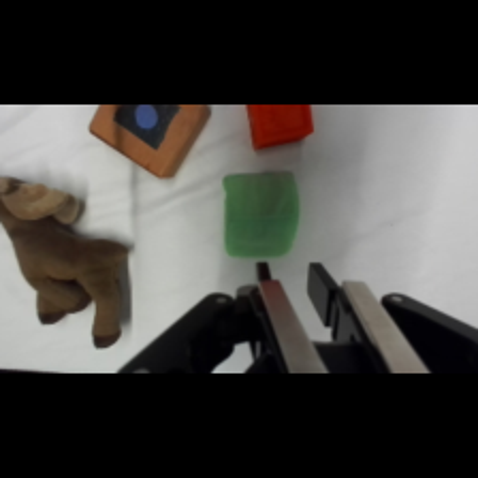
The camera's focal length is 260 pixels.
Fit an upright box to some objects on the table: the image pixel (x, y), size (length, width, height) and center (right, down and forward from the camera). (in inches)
1. green block: [261, 210], [3.7, 3.2, 1.7], [1.0, -1.0, 11.7] in

